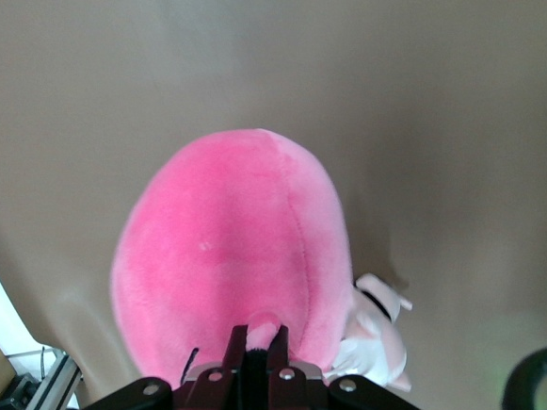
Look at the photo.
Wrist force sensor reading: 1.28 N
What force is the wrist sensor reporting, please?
1.28 N
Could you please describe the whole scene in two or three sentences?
A rounded, fuzzy pink plush item fills the middle of the view, with a smaller white and pale pink plush item partly hidden behind it. The background is a plain greyish-beige surface with soft shadows. Black gripper parts with metal screws show along the bottom edge, and part of a black curved object is at the right edge.
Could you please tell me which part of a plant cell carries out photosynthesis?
The chloroplast
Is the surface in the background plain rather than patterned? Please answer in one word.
Yes
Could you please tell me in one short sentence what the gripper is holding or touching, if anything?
The gripper's jaws appear to be at a small nub of the pink plush item.
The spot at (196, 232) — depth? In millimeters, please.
174
